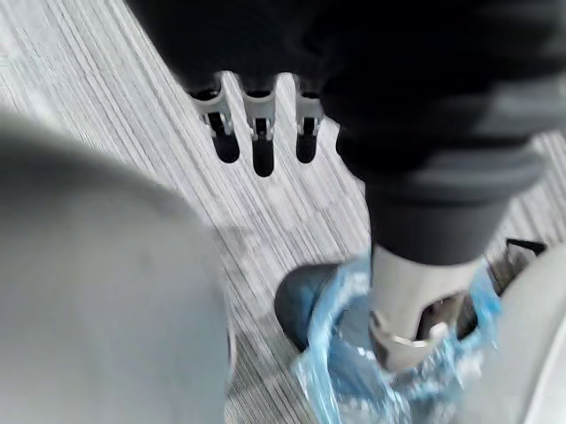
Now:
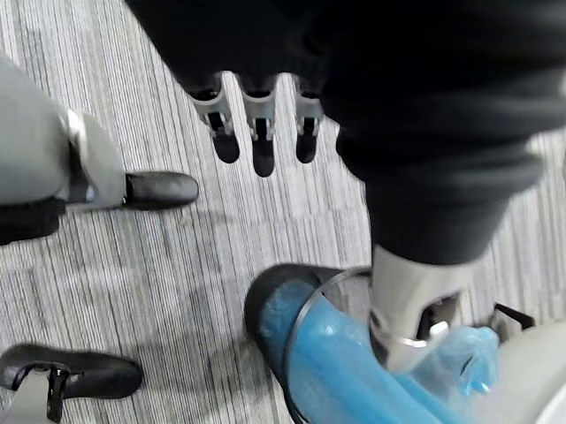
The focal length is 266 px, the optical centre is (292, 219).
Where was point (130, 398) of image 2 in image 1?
out of view
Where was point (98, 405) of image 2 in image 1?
out of view
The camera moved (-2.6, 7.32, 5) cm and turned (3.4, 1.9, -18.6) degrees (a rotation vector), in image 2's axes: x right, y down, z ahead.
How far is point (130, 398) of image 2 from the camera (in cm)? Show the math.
Same point in image 1: out of view, so can't triangulate
Depth ≈ 46.8 cm
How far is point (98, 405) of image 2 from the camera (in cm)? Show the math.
Same point in image 1: out of view, so can't triangulate
Depth ≈ 45.0 cm
